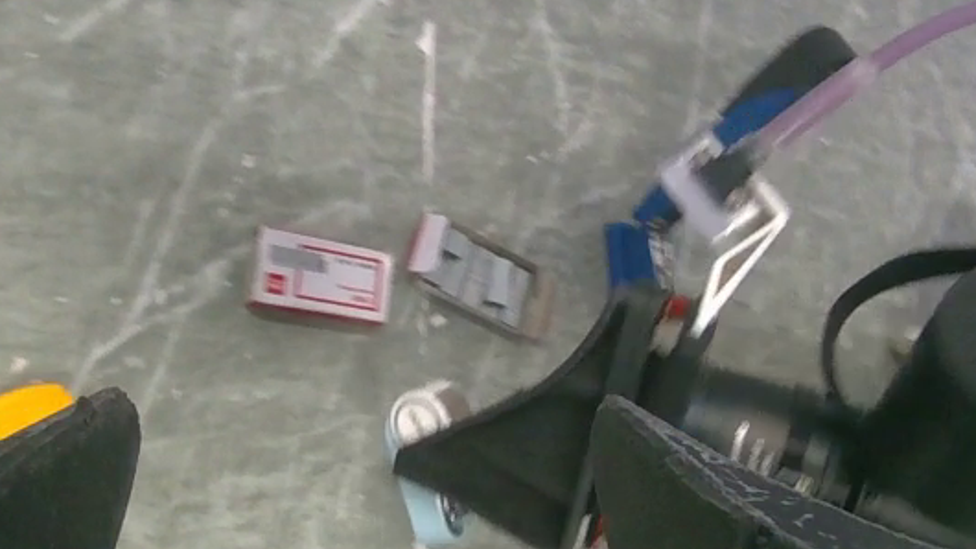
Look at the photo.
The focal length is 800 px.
**Question:** Looking down from my wrist, is the red-and-white box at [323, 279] off to my left?
**Answer:** yes

**Question:** Along the viewing direction, how far away is the red-and-white box?
**Answer:** 389 mm

